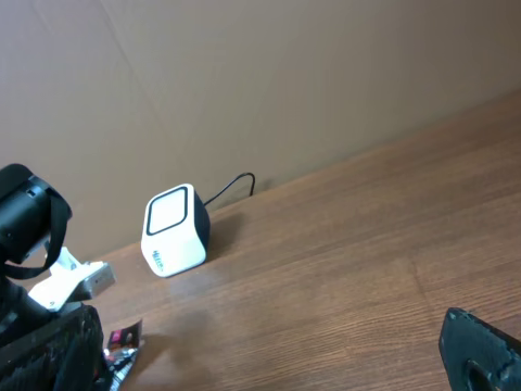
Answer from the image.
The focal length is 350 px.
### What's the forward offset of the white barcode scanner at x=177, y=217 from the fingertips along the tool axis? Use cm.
38.6

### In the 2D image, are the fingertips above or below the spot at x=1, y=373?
above

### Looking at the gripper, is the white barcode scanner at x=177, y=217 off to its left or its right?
left

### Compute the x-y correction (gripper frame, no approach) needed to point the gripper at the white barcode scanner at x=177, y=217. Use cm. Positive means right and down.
[-14.2, 17.6]

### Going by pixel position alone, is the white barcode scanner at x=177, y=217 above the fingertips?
yes

